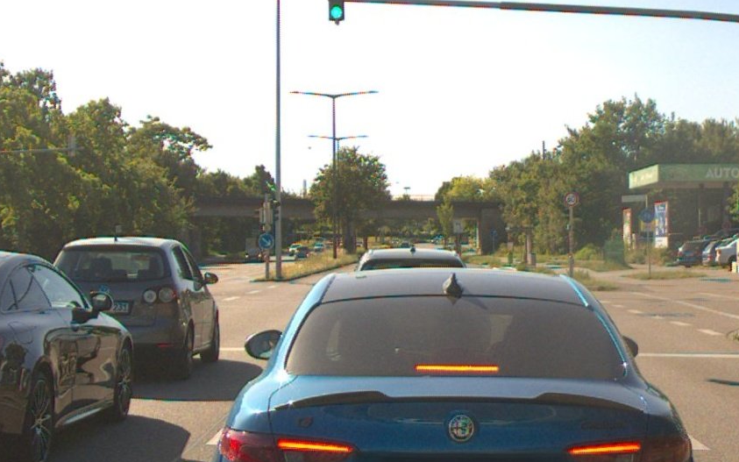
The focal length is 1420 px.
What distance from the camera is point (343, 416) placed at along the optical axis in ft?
15.0

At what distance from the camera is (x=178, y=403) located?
45.8ft

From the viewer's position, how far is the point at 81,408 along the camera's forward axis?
1094 cm

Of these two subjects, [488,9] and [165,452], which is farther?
[488,9]

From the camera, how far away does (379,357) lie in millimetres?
4721

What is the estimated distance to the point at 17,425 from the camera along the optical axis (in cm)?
911

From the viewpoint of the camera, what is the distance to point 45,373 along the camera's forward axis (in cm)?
987

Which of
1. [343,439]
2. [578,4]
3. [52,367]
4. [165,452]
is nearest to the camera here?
[343,439]

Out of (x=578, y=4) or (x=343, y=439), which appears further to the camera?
(x=578, y=4)

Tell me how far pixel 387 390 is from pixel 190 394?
10194mm

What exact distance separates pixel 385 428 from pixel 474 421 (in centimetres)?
29

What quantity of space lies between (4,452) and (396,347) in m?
5.02

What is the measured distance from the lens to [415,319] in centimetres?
503

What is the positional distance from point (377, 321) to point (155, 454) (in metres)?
5.63

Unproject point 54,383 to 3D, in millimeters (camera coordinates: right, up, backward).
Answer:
(-2178, -1007, -9947)

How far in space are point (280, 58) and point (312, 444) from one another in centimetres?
5773

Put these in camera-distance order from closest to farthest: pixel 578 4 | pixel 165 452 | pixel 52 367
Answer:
pixel 52 367, pixel 165 452, pixel 578 4

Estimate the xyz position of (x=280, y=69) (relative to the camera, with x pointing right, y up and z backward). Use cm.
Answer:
(-386, 669, -6195)

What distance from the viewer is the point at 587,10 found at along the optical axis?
24565 millimetres

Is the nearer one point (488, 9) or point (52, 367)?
point (52, 367)

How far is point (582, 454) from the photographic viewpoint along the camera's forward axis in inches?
181

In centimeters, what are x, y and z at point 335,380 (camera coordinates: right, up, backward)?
(-12, -49, -487)

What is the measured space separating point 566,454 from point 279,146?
57.4 m
